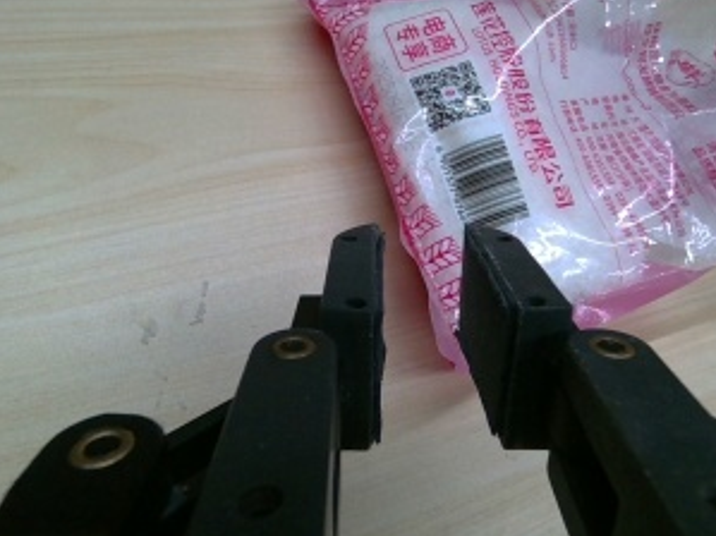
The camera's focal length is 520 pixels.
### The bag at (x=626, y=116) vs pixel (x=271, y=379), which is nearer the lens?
Pixel (x=271, y=379).

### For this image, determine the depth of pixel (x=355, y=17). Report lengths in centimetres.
19.4 centimetres.

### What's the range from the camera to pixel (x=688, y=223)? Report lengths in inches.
6.6 inches.

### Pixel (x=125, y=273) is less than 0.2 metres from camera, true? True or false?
True.

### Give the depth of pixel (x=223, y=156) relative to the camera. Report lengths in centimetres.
17.9 centimetres.

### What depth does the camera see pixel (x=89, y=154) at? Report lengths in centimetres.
17.1 centimetres.

